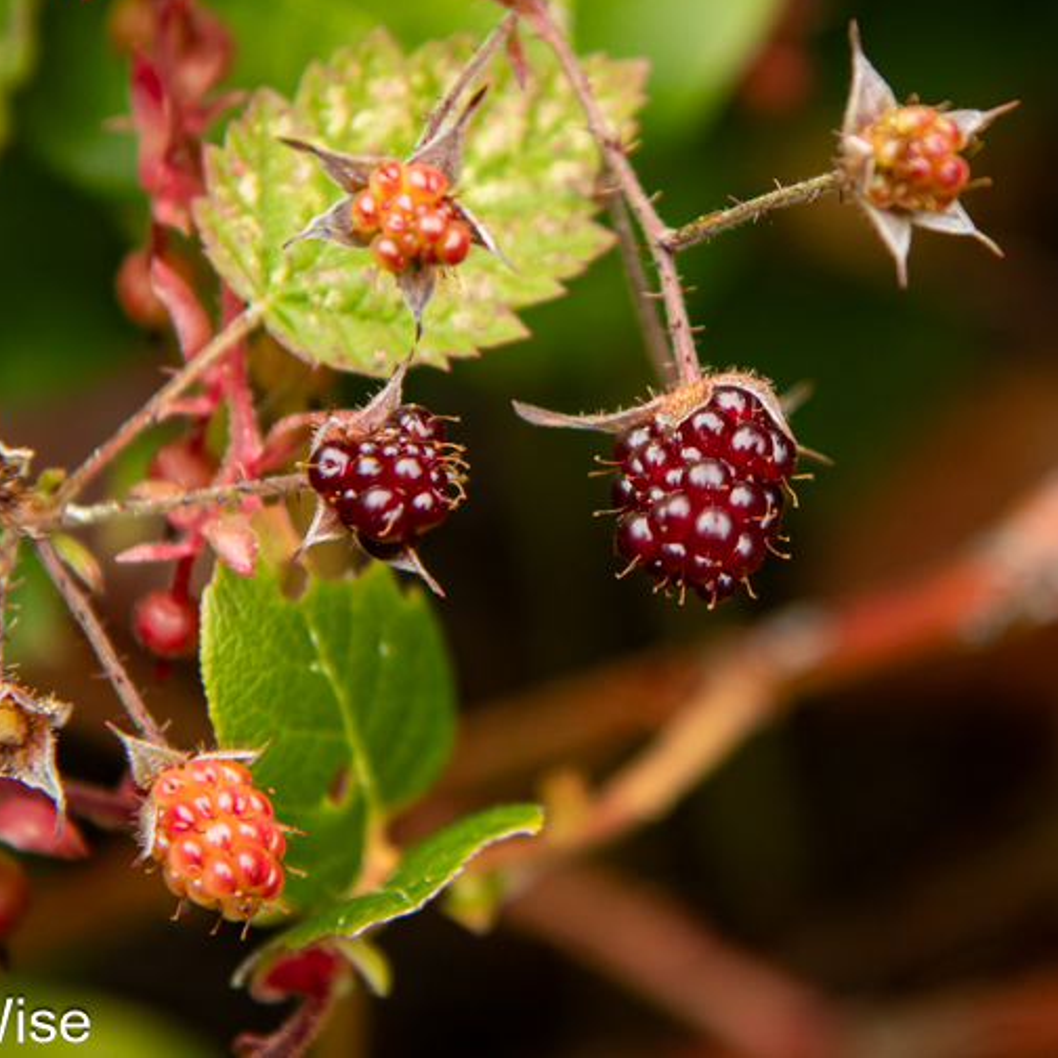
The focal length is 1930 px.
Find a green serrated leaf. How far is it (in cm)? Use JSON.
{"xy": [385, 120], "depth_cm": 14.1}
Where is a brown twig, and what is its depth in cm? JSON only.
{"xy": [99, 643], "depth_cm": 12.2}
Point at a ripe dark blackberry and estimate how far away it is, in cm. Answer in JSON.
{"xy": [702, 492], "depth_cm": 11.6}
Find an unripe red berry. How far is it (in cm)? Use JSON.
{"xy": [217, 836], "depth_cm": 11.7}
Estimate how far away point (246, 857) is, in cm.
11.7
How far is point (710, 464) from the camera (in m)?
0.117
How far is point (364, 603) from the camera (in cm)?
14.8
